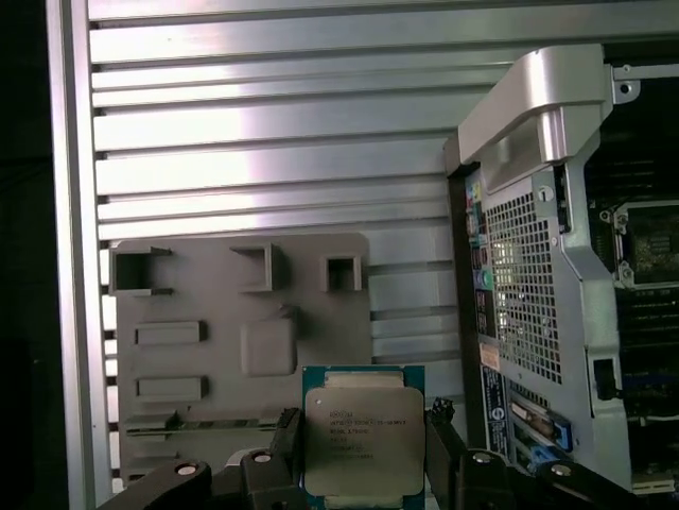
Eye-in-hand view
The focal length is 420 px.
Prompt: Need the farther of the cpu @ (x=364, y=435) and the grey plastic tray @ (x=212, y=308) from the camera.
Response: the grey plastic tray

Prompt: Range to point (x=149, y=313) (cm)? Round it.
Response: about 36 centimetres

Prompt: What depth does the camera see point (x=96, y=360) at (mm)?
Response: about 364 millimetres

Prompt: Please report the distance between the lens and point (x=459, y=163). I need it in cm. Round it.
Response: about 32 centimetres

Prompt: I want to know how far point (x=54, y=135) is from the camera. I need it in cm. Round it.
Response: about 37 centimetres

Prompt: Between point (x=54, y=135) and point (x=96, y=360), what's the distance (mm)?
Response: about 204 millimetres

